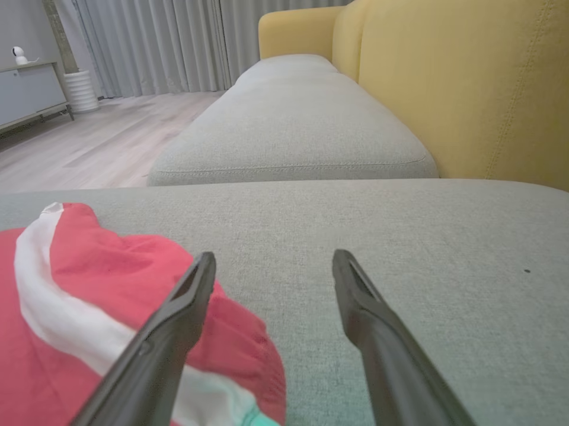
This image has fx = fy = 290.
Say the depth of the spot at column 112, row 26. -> 319.0 cm
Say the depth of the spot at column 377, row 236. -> 24.9 cm
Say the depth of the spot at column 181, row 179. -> 53.5 cm
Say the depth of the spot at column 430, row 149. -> 63.4 cm
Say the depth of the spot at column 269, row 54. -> 256.3 cm
